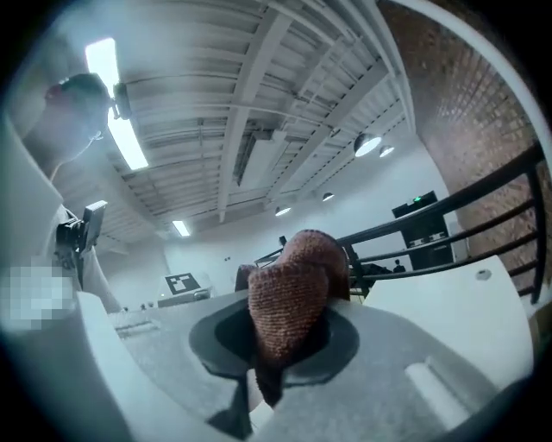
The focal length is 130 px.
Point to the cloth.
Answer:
(289, 294)

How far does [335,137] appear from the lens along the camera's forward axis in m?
2.96

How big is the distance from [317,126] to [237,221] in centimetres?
397.5

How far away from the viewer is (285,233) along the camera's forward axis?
215.97 inches

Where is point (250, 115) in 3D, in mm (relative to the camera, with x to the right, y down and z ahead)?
(-392, -1567, 1578)

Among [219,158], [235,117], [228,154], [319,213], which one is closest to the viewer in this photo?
[235,117]

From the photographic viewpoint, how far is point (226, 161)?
1944 millimetres

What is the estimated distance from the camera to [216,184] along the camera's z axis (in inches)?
112.49

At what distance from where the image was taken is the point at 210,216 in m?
4.41

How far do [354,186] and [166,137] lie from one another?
626.8 cm

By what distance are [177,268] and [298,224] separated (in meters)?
5.05

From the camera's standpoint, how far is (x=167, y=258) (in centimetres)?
337.5

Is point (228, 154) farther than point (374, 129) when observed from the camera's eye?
No

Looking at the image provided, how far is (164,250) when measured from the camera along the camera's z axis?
3.38 m

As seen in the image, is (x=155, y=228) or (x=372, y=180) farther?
(x=372, y=180)

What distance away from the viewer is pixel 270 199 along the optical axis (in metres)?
4.81

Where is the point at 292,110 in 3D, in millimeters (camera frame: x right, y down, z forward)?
(217, -1586, 1506)

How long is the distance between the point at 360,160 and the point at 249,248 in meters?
5.67
